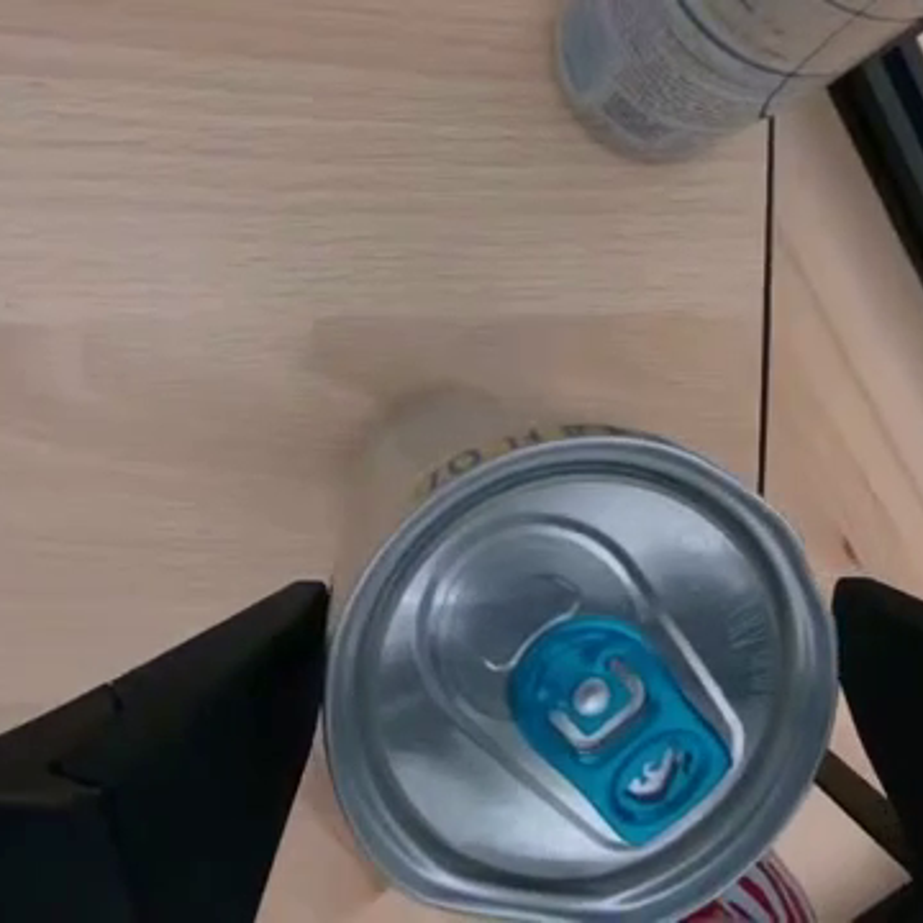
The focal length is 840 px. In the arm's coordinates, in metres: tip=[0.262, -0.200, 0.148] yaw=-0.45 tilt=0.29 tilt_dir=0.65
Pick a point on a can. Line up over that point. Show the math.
Can: pixel (583, 675)
Spot straight below the gripper: (590, 607)
Error right in the picture ≈ -0.005 m
Error up in the picture ≈ -0.003 m
Picture right, in the arm's axes = (cos(yaw), sin(yaw)) = (cos(-0.45), sin(-0.45)) = (0.900, -0.435)
Picture up, in the arm's axes = (-sin(yaw), cos(yaw)) = (0.435, 0.900)
Move = error right × picture right + error up × picture up = -0.005 × (0.900, -0.435) + (-0.003) × (0.435, 0.900) = (-0.006, -0.001) m
New position = tip + move = (0.262, -0.200) + (-0.006, -0.001) = (0.256, -0.201) m
Distance to move = √((-0.006)² + (-0.001)²) = 0.006 m
Lined up before the move (within 0.02 m)? 0.006 < 0.02, so yes
